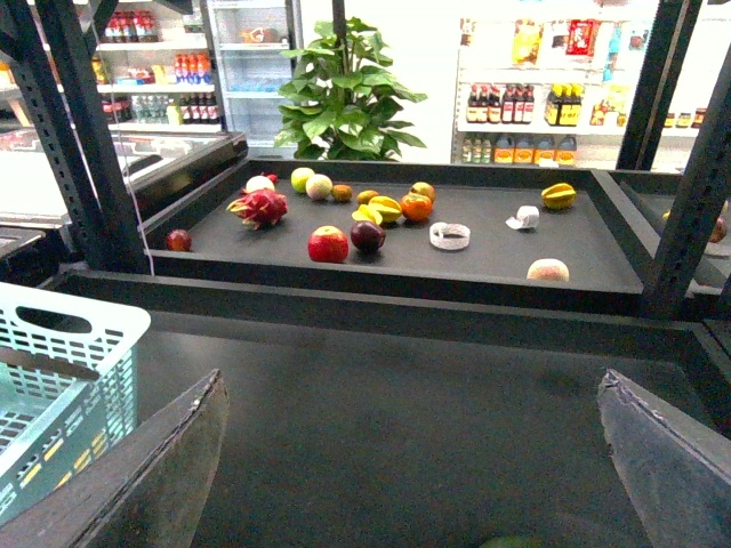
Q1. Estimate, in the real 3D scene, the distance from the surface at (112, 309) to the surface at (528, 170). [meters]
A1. 1.335 m

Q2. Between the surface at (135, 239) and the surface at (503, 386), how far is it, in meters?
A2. 0.777 m

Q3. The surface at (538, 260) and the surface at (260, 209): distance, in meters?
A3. 0.724 m

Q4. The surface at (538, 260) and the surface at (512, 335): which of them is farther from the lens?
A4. the surface at (538, 260)

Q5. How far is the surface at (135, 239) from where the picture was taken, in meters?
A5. 0.945 m

